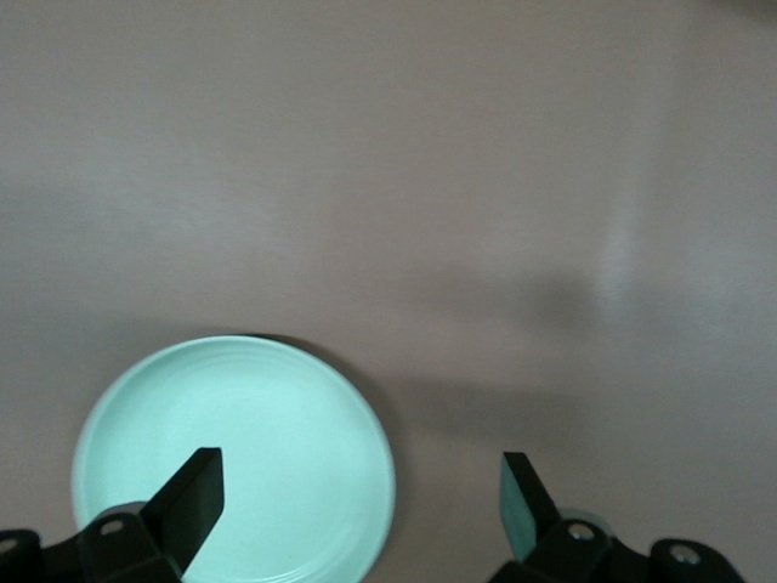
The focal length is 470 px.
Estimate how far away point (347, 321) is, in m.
0.32
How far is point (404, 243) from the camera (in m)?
0.32
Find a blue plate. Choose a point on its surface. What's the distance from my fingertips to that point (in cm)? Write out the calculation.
Where the fingertips would meet: at (362, 474), depth ≈ 16.4 cm
Blue plate: at (308, 468), depth ≈ 32.0 cm
Ahead = object depth - fingertip depth = 32.0 - 16.4 = 15.6 cm
Right of the fingertips ≈ -4.6 cm
Down from the fingertips ≈ 5.5 cm
Straight-line distance = √(ahead² + right² + down²) = √(15.6² + (-4.6)² + 5.5²) = 17.2 cm
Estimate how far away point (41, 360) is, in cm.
31.2
